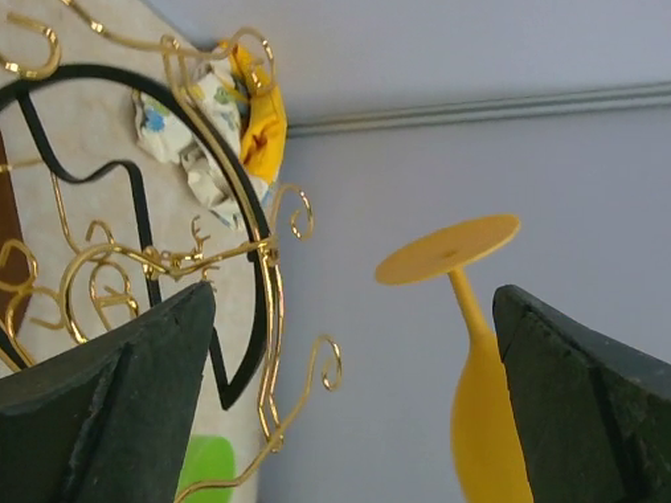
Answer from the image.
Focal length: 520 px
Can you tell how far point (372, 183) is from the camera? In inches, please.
38.1 inches

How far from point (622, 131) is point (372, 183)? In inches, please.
17.3 inches

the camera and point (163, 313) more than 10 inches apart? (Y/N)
N

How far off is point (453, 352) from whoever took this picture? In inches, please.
34.3 inches

